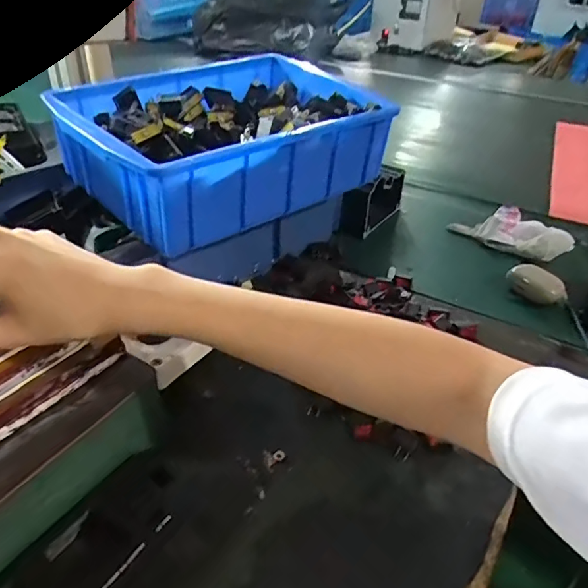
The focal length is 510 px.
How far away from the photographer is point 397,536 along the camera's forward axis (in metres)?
0.336

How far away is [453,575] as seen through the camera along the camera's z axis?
12.52 inches

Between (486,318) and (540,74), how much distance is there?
1.364 meters

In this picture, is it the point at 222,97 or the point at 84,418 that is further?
the point at 222,97

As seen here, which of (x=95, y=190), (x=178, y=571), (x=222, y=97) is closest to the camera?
(x=178, y=571)

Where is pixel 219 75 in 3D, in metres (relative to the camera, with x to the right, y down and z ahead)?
(-0.083, -0.245, 0.575)

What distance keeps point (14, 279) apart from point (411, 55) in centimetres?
152.5

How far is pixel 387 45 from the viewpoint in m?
1.566

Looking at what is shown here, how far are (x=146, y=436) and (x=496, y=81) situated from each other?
6.143 ft

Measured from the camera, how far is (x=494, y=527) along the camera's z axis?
34.3cm

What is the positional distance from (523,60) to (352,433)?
1618 mm

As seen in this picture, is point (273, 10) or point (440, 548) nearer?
point (440, 548)

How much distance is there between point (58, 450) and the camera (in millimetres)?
315

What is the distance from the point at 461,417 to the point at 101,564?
0.228 m

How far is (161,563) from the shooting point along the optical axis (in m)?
0.307

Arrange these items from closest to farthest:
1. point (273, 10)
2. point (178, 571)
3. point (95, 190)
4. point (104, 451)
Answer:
1. point (178, 571)
2. point (104, 451)
3. point (95, 190)
4. point (273, 10)

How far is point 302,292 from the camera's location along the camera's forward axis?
582 millimetres

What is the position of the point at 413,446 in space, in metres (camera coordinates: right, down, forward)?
(0.089, 0.114, 0.382)

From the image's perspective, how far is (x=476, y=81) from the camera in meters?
1.855

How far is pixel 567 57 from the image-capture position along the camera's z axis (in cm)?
141.1

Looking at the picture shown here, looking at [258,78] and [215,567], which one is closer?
[215,567]

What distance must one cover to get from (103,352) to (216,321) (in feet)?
0.350

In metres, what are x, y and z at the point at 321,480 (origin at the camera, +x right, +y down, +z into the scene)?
(0.020, 0.133, 0.367)
